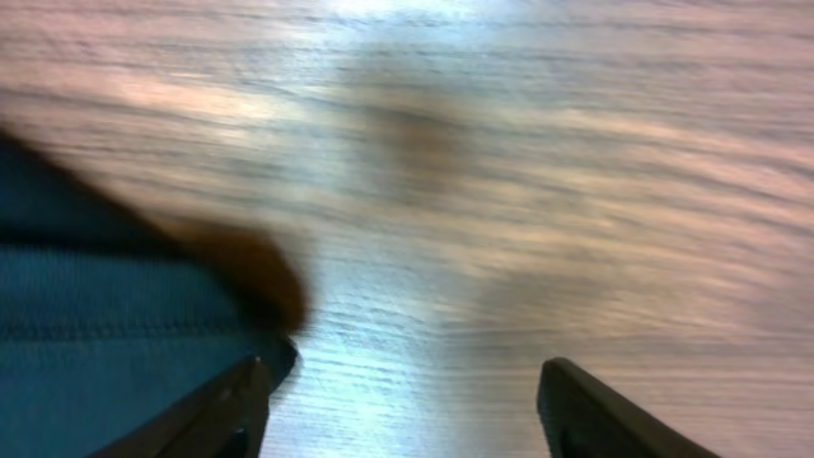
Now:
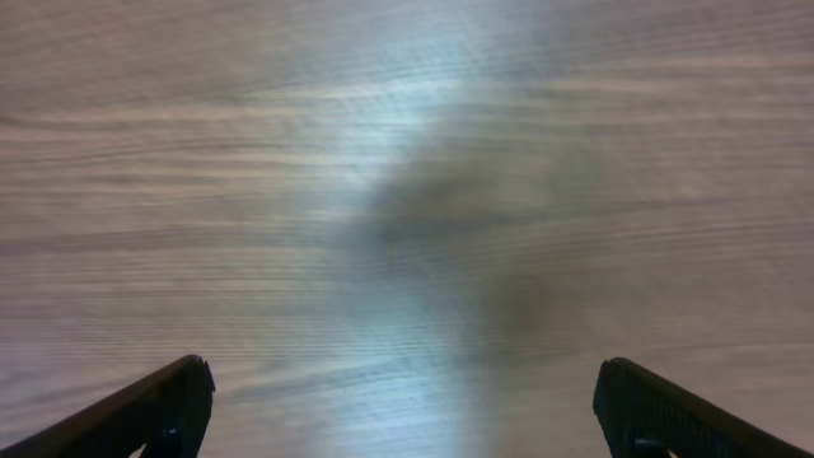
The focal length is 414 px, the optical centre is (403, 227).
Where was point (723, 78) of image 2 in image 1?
out of view
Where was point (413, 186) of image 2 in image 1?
[557, 285]
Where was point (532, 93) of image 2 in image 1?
[793, 170]
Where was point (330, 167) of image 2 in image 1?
[425, 234]
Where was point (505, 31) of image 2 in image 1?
[788, 55]
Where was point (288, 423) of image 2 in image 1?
out of view
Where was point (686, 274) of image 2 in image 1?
out of view
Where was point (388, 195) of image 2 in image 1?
[512, 292]
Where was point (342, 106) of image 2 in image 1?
[471, 136]
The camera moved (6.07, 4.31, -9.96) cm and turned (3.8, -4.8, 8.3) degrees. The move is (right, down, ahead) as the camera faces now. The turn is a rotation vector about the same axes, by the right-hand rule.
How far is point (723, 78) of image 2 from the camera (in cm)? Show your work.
Same point in image 1: out of view, so can't triangulate
Depth ≈ 21.1 cm
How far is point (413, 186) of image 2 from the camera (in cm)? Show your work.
Same point in image 1: (557, 285)
Lens distortion: small
With the camera's turn undone = (557, 285) rotated by (-3.8, 4.8, -8.3) degrees = (609, 289)
Parallax in x = 609 − 413 = 196 px
Pixels from centre = 609 − 403 = 206 px
Depth = (focal length × move right − pixels from centre × move ahead) ÷ parallax = (414 × 6.07 − 206 × (-9.96)) ÷ 196 = (2512.98 − (-2051.76)) ÷ 196 = 4564.74 ÷ 196 = 23.3 cm
